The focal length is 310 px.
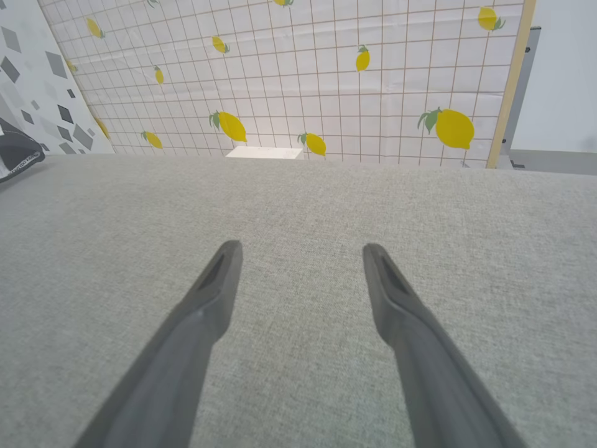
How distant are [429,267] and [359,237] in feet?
0.144

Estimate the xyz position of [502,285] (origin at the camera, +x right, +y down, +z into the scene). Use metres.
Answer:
(0.100, 0.030, 0.150)

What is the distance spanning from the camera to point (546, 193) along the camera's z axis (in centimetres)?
20.8

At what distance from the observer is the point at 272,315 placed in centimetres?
14.9

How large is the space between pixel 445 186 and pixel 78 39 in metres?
1.124

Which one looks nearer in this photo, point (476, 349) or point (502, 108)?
point (476, 349)

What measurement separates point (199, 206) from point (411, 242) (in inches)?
6.39

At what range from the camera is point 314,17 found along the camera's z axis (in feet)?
2.051

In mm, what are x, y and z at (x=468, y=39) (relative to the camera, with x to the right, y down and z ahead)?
(311, -337, 553)

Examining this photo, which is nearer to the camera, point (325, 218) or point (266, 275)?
point (266, 275)

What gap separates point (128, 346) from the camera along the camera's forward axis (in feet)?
0.479

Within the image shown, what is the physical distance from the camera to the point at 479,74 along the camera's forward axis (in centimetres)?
57.9

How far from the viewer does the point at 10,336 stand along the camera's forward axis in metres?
0.161

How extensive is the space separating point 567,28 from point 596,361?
80.0 cm

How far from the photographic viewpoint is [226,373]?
0.128m

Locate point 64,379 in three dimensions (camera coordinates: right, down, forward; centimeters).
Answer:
(-10.8, 7.2, 13.5)

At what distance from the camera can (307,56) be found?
2.221 feet

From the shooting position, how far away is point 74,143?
46.24 inches

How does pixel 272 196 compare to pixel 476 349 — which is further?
pixel 272 196

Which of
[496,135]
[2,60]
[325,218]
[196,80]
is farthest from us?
[2,60]

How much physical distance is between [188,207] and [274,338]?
5.85 inches

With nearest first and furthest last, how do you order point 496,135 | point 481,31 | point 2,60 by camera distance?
point 481,31 → point 496,135 → point 2,60

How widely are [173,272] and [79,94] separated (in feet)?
3.779
